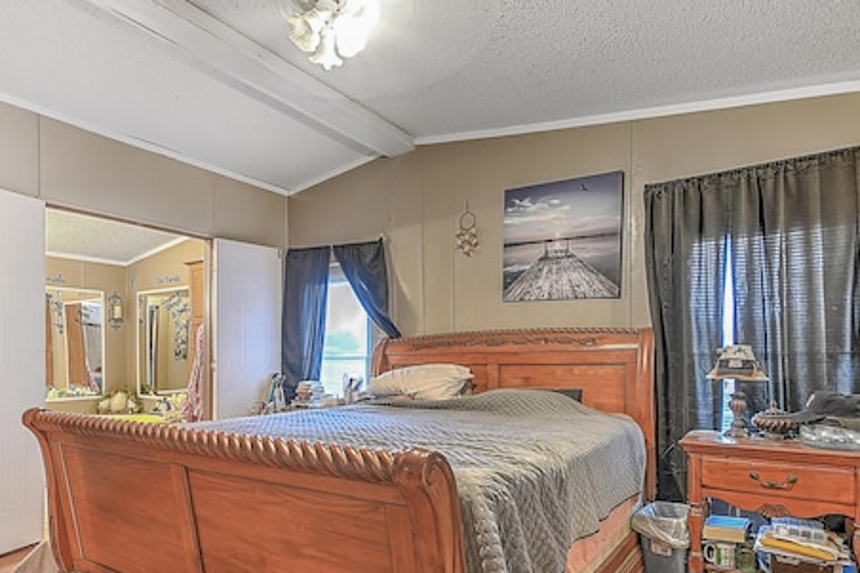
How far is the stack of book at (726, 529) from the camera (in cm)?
262.9
